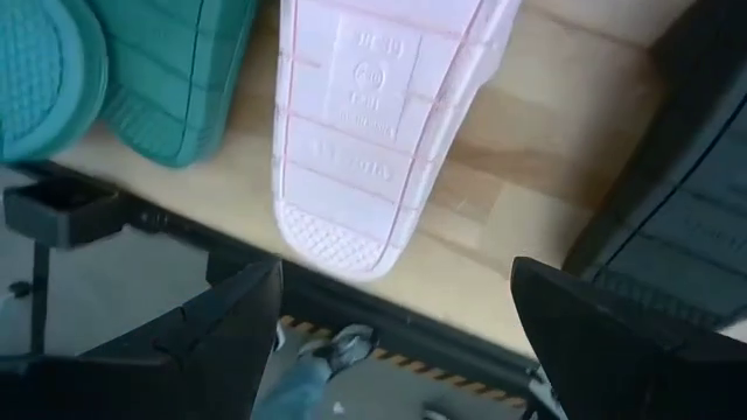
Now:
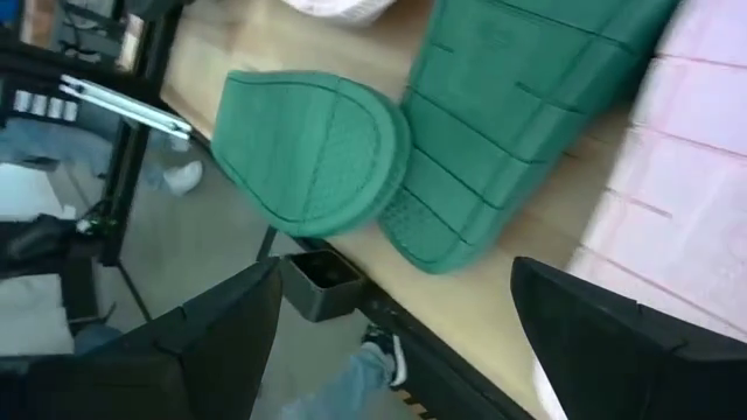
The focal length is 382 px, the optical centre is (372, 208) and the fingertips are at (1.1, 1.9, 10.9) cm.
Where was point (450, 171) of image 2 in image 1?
[152, 59]
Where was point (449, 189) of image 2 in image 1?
[159, 78]
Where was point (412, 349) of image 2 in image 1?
[194, 246]
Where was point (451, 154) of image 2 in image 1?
[147, 38]
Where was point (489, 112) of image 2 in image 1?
out of view
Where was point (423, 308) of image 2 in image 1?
[188, 206]
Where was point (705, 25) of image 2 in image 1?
out of view
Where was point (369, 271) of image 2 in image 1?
[127, 186]
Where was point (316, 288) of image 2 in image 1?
[59, 213]
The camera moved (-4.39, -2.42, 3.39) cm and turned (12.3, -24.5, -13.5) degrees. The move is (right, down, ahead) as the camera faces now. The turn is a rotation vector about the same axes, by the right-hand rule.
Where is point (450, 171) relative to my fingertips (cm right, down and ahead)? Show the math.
Match in image 1: (152, 59)
Lens distortion: small
Corrected for the turn = (152, 59) rotated by (-12.3, 24.5, 13.5) degrees = (365, 138)
Shift in x = 365 - 450 = -85 px
Pixels from centre = 365 - 372 = -7 px
Depth = (focal length · move right - pixels from centre · move ahead) / shift = (382 · (-4.39) - (-7) · 3.39) / (-85) = (-1676.98 - (-23.73)) / (-85) = -1653.25 / (-85) = 19.4 cm
Right of the camera = (x - centre x) · depth / focal length = (450 - 372) · 19.4 / 382 = 4.0 cm
Down from the camera = (y - centre y) · depth / focal length = (171 - 208) · 19.4 / 382 = -1.9 cm
From the fingertips = (right, down, depth) - fingertips = (4.0, -1.9, 19.4) - (1.1, 1.9, 10.9) = (2.9, -3.8, 8.5) cm
Between the fingers? no
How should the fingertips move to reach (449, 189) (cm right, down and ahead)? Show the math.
Match in image 1: (159, 78)
Lens distortion: small
Corrected for the turn = (159, 78) rotated by (-12.3, 24.5, 13.5) degrees = (366, 153)
Shift in x = 366 - 449 = -83 px
Pixels from centre = 366 - 372 = -6 px
Depth = (focal length · move right - pixels from centre · move ahead) / shift = (382 · (-4.39) - (-6) · 3.39) / (-83) = (-1676.98 - (-20.34)) / (-83) = -1656.64 / (-83) = 20.0 cm
Right of the camera = (x - centre x) · depth / focal length = (449 - 372) · 20.0 / 382 = 4.0 cm
Down from the camera = (y - centre y) · depth / focal length = (189 - 208) · 20.0 / 382 = -1.0 cm
From the fingertips = (right, down, depth) - fingertips = (4.0, -1.0, 20.0) - (1.1, 1.9, 10.9) = (2.9, -2.9, 9.1) cm
Between the fingers? no
